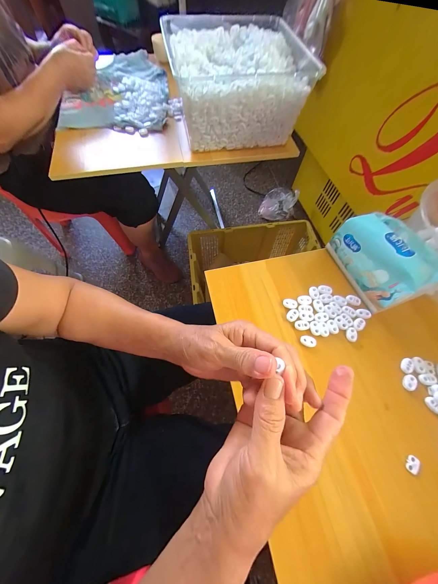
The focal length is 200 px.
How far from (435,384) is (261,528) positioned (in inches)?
12.10

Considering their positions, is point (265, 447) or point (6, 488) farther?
point (6, 488)

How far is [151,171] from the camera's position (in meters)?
1.05

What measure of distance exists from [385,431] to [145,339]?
337 mm

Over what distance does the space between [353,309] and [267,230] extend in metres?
0.53

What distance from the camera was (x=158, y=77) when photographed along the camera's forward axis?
0.61m

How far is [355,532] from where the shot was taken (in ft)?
0.73

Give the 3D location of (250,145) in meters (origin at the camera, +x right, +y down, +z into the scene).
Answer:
(0.077, -0.358, 0.497)

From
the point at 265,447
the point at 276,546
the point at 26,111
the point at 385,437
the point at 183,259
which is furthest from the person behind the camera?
the point at 183,259

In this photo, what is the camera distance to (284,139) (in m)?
0.51

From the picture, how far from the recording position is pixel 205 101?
1.269ft

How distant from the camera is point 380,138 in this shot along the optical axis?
575mm

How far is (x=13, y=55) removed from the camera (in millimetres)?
485

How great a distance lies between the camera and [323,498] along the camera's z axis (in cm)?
24.3

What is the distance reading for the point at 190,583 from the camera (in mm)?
148

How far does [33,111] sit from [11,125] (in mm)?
70

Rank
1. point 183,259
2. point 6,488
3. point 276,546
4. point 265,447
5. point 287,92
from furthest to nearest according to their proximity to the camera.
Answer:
1. point 183,259
2. point 287,92
3. point 276,546
4. point 6,488
5. point 265,447

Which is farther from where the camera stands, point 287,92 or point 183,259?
point 183,259

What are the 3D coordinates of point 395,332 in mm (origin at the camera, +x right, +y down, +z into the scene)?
(274, 63, 316)

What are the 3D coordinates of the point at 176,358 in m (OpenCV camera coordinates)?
(-0.050, 0.078, 0.238)

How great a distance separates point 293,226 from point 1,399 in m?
0.85

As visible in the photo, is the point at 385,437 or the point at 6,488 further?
the point at 385,437

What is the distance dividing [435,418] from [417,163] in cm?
59.2
